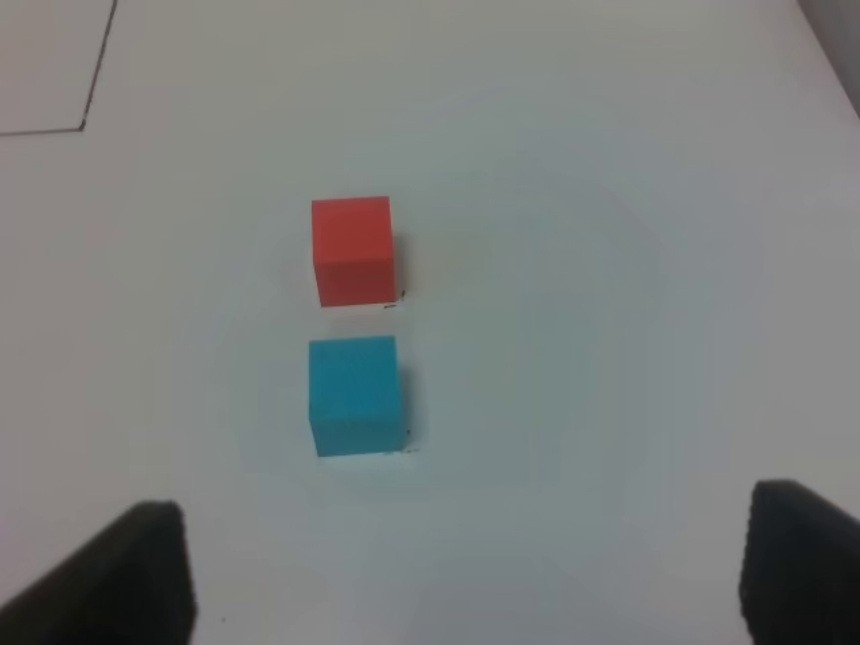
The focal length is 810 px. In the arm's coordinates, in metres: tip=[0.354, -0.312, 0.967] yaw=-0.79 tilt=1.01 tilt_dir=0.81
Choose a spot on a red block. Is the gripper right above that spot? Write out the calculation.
Red block: pixel (352, 249)
Spot straight below the gripper: below the image
Gap right in the image: about -0.051 m
Gap up in the image: about 0.220 m
Image right, in the arm's axes = (cos(yaw), sin(yaw)) = (cos(-0.79), sin(-0.79)) = (0.704, -0.710)
Image up, in the arm's axes = (-sin(yaw), cos(yaw)) = (0.710, 0.704)
Move = gap right * image right + gap up * image up = -0.051 * (0.704, -0.710) + 0.220 * (0.710, 0.704) = (0.120, 0.191) m
Target = tip + move = (0.354, -0.312) + (0.120, 0.191) = (0.474, -0.121) m
Distance to move = sqrt(0.120^2 + 0.191^2) = 0.226 m
Lined up (within 0.02 m)? 0.226 >= 0.02, so no
